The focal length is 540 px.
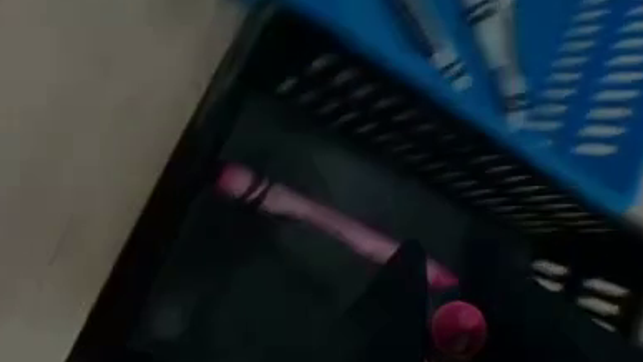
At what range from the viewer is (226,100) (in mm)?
119

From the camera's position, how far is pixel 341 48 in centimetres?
12.1

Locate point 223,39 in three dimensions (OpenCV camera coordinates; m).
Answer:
(-0.029, -0.043, 0.166)

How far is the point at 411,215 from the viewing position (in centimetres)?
19.0

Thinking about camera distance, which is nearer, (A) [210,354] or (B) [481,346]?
(B) [481,346]

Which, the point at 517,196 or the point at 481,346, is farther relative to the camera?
the point at 517,196

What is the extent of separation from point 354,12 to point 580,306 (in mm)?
129

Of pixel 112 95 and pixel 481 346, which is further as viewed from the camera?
pixel 112 95

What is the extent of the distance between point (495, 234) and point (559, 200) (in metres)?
0.05

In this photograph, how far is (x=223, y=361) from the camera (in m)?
0.17

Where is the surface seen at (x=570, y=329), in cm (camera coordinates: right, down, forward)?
(3.1, 1.9, 6.4)

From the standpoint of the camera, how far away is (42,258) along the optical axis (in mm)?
156

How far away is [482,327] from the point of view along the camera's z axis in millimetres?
77

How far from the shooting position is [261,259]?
0.17 m

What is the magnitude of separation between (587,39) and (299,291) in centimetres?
14.1

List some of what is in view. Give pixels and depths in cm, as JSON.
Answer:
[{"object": "red-pink crayon", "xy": [454, 329], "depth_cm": 8.0}]

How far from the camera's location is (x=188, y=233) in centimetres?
16.5

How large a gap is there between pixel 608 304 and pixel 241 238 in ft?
0.41
